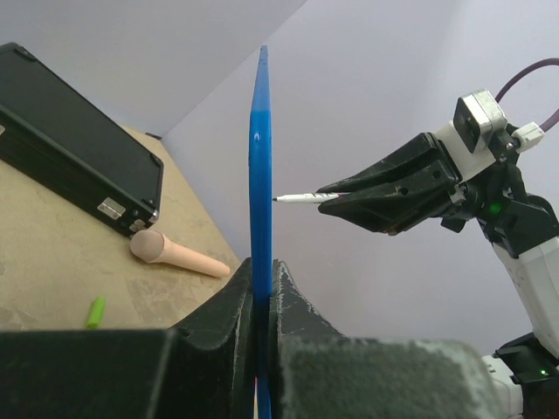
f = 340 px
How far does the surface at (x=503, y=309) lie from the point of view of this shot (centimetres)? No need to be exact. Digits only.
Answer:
71
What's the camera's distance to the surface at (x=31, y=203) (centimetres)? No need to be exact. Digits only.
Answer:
42
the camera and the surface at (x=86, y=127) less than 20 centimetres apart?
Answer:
No.
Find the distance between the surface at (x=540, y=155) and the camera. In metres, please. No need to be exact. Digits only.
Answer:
0.70
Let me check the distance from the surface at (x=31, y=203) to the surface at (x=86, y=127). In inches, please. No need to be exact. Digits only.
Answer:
6
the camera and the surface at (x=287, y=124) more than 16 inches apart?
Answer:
Yes.
